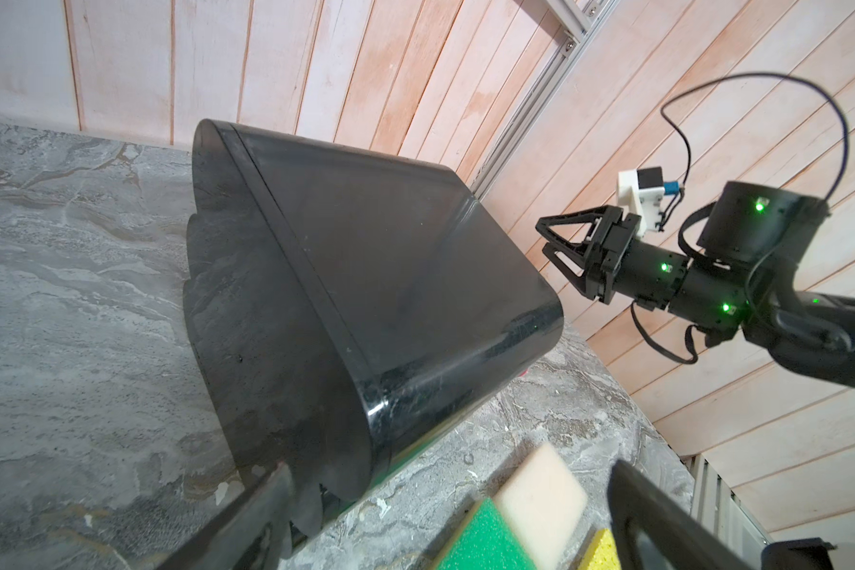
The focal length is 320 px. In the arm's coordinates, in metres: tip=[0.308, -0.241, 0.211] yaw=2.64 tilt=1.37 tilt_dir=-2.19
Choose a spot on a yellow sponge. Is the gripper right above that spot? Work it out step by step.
Yellow sponge: at (605, 555)
Where the gripper would land: below the image
Gap right in the image ≈ 0.296 m
Gap up in the image ≈ 0.051 m
Image right, in the arm's axes = (cos(yaw), sin(yaw)) = (cos(2.64), sin(2.64)) = (-0.877, 0.481)
Image up, in the arm's axes = (-sin(yaw), cos(yaw)) = (-0.481, -0.877)
Move = gap right × image right + gap up × image up = 0.296 × (-0.877, 0.481) + 0.051 × (-0.481, -0.877) = (-0.284, 0.098) m
Target = tip + move = (0.308, -0.241) + (-0.284, 0.098) = (0.024, -0.143) m
Length of the move = √((-0.284)² + 0.098²) = 0.300 m
Lined up (within 0.02 m)? 0.300 ≥ 0.02, so no
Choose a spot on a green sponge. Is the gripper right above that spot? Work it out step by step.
Green sponge: at (484, 547)
Where the gripper would land: below the image
Gap right in the image ≈ 0.138 m
Gap up in the image ≈ 0.038 m
Image right, in the arm's axes = (cos(yaw), sin(yaw)) = (cos(2.64), sin(2.64)) = (-0.877, 0.481)
Image up, in the arm's axes = (-sin(yaw), cos(yaw)) = (-0.481, -0.877)
Move = gap right × image right + gap up × image up = 0.138 × (-0.877, 0.481) + 0.038 × (-0.481, -0.877) = (-0.139, 0.033) m
Target = tip + move = (0.308, -0.241) + (-0.139, 0.033) = (0.169, -0.208) m
Length of the move = √((-0.139)² + 0.033²) = 0.143 m
Lined up (within 0.02 m)? 0.143 ≥ 0.02, so no
